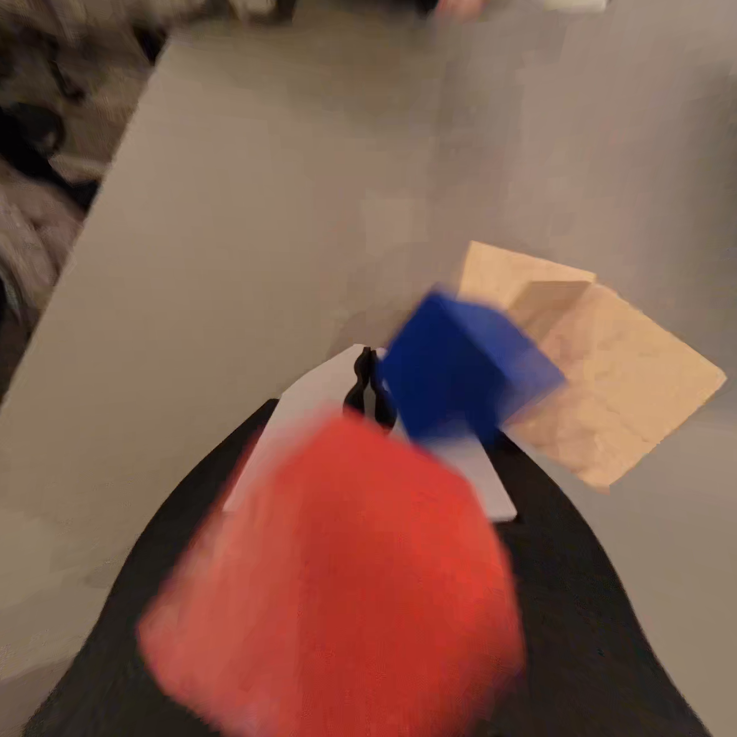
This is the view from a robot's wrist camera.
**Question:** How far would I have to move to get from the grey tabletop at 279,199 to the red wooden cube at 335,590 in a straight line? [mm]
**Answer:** Approximately 197 millimeters.

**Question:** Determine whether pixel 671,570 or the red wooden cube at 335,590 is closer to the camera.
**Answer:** Going with the red wooden cube at 335,590.

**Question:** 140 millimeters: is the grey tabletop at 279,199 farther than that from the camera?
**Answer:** Yes.

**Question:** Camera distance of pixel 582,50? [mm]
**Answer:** Close to 203 millimeters.

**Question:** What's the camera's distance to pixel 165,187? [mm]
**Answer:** Close to 184 millimeters.

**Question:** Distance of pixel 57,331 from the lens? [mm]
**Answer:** 168 millimeters, roughly.

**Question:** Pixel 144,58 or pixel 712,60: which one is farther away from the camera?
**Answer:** Pixel 144,58, it's more distant.

